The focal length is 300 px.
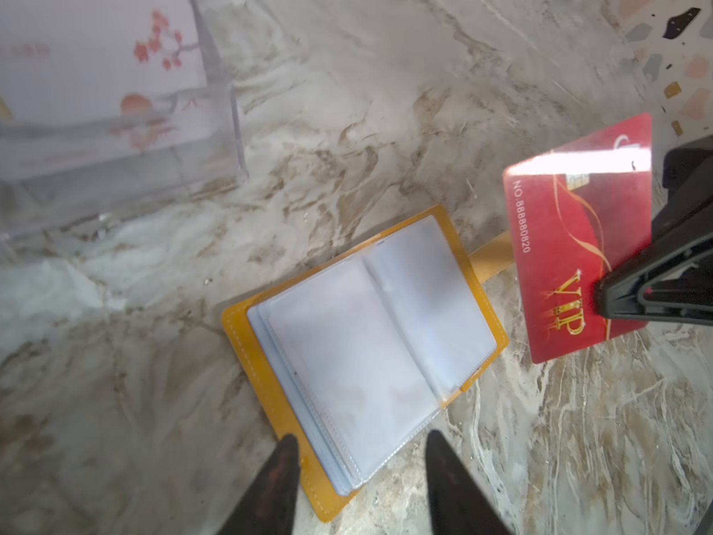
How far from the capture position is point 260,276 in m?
0.161

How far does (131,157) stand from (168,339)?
0.266ft

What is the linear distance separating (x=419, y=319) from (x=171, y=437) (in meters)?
0.133

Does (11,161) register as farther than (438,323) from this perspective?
No

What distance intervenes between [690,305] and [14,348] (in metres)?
0.264

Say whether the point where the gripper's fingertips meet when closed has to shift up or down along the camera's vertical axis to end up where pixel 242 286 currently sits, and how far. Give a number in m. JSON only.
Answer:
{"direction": "up", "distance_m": 0.046}

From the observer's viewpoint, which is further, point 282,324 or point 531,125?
point 531,125

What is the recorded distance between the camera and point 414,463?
162mm

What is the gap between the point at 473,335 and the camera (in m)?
0.193

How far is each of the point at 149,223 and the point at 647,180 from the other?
211 mm

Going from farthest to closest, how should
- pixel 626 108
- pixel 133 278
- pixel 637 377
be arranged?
pixel 626 108
pixel 637 377
pixel 133 278

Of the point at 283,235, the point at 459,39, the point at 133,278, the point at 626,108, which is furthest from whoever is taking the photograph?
the point at 626,108

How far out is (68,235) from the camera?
0.134 m

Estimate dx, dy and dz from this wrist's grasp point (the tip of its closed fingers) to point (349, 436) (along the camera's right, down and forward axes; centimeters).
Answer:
(-0.4, 2.2, 5.2)

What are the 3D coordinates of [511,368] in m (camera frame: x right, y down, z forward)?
(0.109, 0.067, 0.208)

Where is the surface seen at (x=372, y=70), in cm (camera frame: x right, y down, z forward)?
(1.2, -14.3, 24.2)

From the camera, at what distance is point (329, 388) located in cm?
14.7

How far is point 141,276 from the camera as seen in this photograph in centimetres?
14.0

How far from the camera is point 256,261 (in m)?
0.162

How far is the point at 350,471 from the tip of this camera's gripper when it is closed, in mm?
61

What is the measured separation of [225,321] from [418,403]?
107 mm

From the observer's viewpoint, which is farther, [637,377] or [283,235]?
[637,377]

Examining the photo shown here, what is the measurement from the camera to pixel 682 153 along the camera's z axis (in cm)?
14.7

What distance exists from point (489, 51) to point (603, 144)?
277 millimetres

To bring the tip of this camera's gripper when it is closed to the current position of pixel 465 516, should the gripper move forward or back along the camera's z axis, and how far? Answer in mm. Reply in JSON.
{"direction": "back", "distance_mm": 31}

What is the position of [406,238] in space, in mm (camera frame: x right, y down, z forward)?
(31, -16, 190)

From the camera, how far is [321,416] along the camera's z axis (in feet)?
0.467
